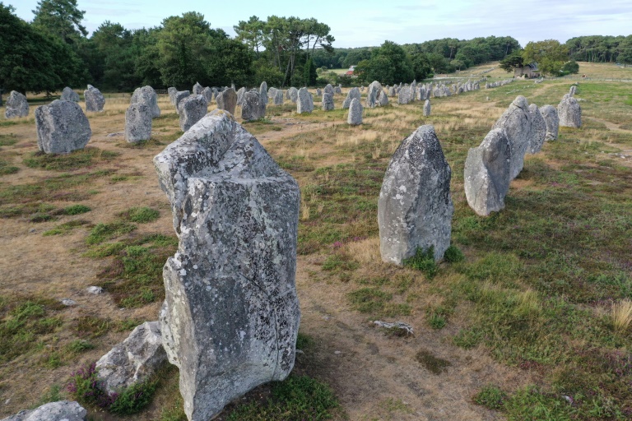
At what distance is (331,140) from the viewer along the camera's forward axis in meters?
21.3

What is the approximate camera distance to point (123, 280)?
315 inches

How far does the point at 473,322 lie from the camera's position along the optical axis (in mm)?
6504

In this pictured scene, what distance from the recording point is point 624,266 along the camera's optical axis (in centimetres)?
816

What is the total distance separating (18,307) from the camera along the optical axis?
6941 mm

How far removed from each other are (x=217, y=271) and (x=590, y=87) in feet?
203

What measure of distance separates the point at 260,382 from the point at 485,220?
25.4 ft

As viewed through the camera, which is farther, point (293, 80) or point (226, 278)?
point (293, 80)

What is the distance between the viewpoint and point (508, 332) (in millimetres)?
6215

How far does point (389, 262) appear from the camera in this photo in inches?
331

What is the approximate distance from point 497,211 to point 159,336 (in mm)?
9119

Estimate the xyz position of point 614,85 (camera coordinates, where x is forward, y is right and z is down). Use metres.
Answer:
(53.03, 39.05, -16.32)

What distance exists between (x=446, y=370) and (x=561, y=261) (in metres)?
4.53

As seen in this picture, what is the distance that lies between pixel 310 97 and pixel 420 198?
26.2 m

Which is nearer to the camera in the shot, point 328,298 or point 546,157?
point 328,298

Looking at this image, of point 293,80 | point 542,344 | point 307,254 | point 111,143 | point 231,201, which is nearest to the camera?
point 231,201

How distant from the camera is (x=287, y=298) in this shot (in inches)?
189

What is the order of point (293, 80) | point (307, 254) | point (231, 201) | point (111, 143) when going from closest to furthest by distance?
1. point (231, 201)
2. point (307, 254)
3. point (111, 143)
4. point (293, 80)

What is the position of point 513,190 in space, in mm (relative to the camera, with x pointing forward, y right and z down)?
(13117, 6382, -653)

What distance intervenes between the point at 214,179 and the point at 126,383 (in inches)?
116

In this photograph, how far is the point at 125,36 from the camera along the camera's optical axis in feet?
229

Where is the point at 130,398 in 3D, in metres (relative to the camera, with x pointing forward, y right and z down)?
(4.85, -2.22, 2.25)
